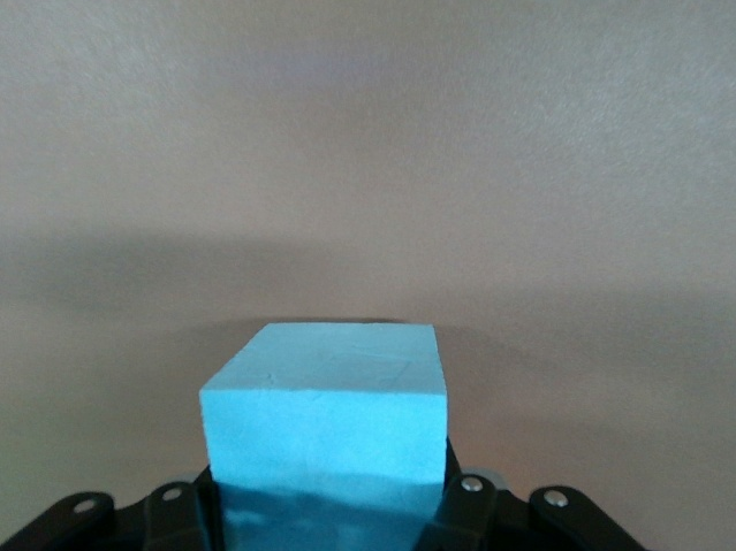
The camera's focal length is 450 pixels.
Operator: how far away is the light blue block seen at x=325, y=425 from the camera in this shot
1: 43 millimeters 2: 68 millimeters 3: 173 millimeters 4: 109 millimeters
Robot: 4
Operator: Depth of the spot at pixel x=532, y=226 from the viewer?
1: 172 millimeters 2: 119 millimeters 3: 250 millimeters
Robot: 1
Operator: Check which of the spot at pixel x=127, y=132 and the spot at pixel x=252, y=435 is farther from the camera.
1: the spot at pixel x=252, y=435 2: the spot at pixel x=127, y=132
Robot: 2
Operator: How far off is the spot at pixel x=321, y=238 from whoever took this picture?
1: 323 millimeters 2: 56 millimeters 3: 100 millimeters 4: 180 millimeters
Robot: 4
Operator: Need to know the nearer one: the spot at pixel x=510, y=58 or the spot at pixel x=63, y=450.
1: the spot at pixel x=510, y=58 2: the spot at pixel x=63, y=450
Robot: 1
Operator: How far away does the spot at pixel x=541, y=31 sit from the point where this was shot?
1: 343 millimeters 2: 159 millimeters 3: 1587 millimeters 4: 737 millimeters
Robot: 2
